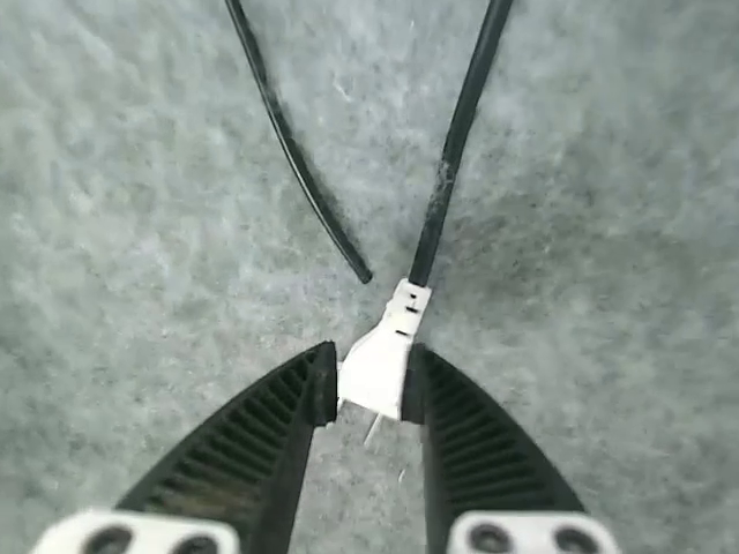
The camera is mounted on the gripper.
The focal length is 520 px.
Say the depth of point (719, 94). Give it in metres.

Approximately 0.143 metres

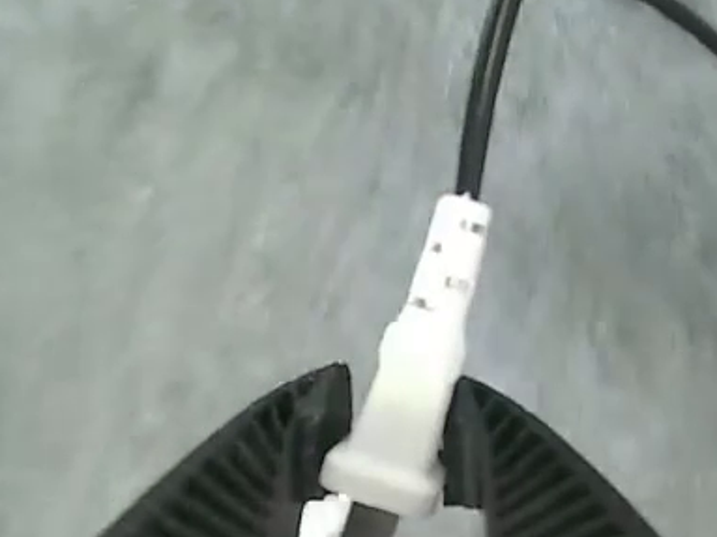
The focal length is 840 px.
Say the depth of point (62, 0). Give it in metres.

Approximately 0.190 metres

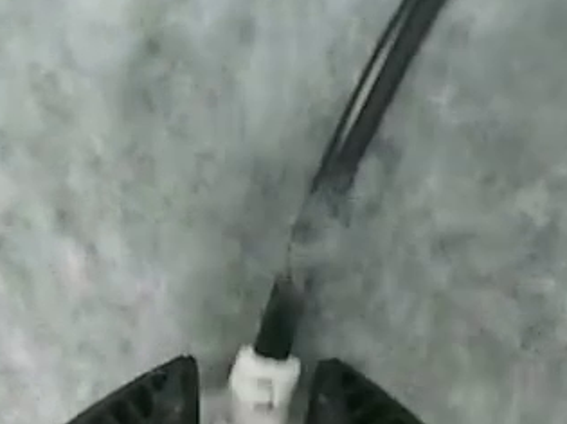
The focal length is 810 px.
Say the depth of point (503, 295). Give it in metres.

Approximately 0.122 metres

